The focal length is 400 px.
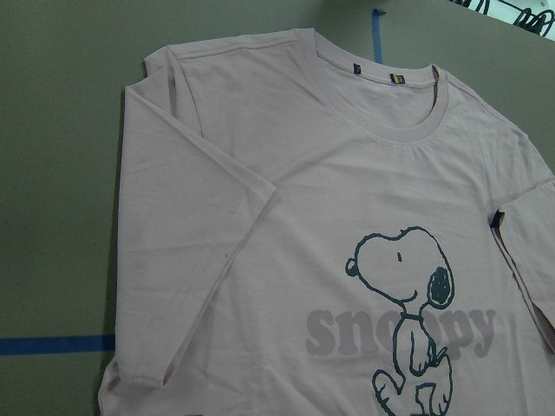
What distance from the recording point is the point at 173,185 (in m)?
0.307

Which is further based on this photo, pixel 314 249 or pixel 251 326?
pixel 314 249

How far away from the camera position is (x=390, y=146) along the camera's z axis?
0.409m

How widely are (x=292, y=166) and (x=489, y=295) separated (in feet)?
0.804

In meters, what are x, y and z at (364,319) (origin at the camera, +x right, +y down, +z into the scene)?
(0.074, 0.093, 0.344)

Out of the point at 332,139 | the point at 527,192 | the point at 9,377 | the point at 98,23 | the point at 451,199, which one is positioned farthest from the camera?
the point at 527,192

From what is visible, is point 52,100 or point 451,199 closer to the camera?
point 52,100

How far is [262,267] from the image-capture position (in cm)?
31.9

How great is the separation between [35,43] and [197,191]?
158 mm

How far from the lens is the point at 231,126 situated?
34.0cm

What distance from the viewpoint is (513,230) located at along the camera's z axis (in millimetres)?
450

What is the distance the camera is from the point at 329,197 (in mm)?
363

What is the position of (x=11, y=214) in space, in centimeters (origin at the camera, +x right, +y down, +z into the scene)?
(-17.2, 0.3, 26.0)

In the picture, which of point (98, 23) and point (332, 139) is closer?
point (98, 23)

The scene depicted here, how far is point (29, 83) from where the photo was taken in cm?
28.5

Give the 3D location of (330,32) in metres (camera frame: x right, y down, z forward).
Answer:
(0.055, -0.184, 0.416)

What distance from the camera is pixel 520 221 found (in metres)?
0.459

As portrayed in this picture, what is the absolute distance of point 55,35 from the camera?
11.85 inches

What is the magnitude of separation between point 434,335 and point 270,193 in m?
0.200

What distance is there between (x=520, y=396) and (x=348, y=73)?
365 millimetres

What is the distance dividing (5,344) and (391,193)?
32.9 cm

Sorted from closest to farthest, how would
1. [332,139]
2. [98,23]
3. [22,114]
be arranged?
[22,114] → [98,23] → [332,139]

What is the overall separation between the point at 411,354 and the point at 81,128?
32.5cm
